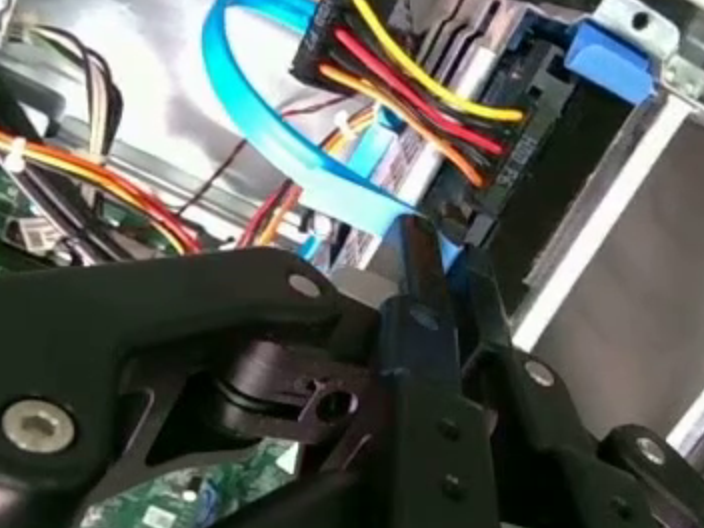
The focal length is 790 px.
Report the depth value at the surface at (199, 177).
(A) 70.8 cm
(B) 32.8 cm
B

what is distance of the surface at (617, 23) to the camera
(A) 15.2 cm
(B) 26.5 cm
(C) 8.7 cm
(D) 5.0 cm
A

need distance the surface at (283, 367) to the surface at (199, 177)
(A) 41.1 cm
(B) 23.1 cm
B

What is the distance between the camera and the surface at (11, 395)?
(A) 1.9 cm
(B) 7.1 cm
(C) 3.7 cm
B

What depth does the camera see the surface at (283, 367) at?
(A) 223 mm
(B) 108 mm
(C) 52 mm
B

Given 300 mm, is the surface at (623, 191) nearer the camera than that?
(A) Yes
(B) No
A

